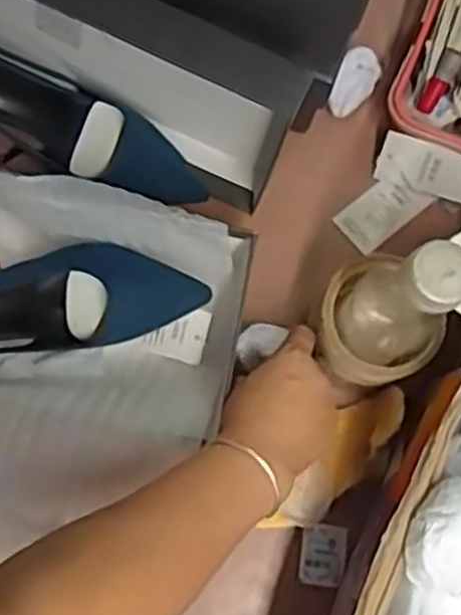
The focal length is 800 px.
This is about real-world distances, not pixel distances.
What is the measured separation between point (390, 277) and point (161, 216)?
0.549ft

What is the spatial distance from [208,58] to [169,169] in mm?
148

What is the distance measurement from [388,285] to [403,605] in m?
0.215

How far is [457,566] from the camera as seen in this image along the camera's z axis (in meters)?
0.456

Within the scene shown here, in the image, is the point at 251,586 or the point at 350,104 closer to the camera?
the point at 251,586

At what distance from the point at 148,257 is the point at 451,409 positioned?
237 millimetres

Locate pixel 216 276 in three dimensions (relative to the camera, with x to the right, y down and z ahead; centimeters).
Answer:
(-1.1, -2.2, 59.3)

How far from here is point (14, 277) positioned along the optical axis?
22.02 inches

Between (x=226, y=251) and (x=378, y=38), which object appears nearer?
(x=226, y=251)

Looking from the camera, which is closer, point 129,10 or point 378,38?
point 129,10

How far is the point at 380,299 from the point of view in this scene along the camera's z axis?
0.575 m

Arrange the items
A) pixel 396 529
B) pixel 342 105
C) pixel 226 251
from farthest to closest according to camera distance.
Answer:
pixel 342 105
pixel 226 251
pixel 396 529

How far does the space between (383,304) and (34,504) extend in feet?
0.914

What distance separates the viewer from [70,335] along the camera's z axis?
605 millimetres

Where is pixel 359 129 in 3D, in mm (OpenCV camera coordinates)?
(108, -150, 693)

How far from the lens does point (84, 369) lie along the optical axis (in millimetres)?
600

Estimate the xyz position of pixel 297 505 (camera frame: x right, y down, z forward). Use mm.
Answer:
(48, 144, 581)

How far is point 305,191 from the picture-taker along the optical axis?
691 mm

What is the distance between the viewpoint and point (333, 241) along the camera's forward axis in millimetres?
676

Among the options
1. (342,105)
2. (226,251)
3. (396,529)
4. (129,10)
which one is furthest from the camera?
(342,105)

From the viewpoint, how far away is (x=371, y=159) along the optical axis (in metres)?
0.687

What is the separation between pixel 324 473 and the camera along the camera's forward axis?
1.932 feet

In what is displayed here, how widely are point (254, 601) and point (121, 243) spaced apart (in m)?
0.287
